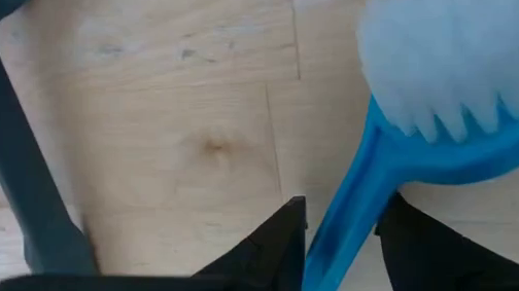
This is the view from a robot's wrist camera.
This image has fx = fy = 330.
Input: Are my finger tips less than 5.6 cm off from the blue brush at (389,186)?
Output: yep
